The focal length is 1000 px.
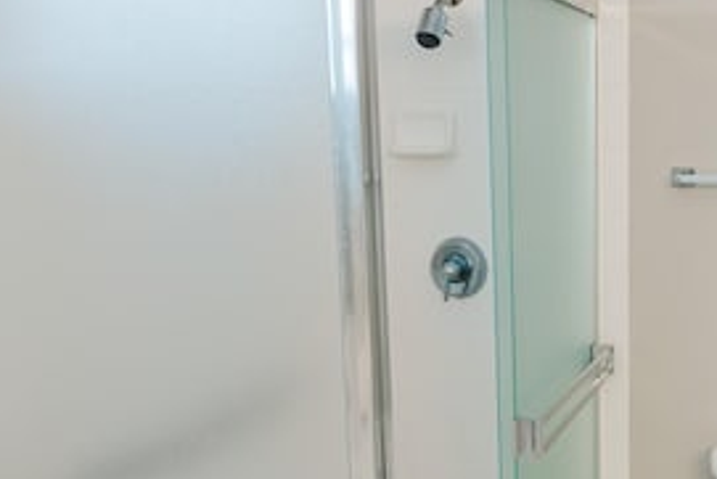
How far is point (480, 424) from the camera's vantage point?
6.33ft

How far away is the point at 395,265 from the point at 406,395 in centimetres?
27

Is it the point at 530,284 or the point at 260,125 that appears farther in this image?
the point at 530,284

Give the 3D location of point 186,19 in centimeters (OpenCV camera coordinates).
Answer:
(-22, -29, 138)

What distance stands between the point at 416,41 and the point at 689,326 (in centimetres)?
102

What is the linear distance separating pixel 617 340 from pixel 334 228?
1286mm

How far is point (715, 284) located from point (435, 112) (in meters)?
0.85

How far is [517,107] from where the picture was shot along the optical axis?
184 cm

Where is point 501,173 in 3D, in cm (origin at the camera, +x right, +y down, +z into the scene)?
(26, -12, 179)

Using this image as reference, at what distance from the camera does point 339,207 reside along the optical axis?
1296mm

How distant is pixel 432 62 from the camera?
188 centimetres

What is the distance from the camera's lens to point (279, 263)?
1355 millimetres

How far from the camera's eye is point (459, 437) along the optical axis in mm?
1981

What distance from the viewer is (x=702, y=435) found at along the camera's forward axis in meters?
2.31

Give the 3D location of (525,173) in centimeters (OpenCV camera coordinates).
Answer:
(32, -12, 188)

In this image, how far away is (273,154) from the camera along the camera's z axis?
4.40 feet

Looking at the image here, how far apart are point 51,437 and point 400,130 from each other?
0.76 metres

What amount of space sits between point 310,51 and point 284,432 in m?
0.51

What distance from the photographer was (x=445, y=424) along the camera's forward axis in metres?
1.99
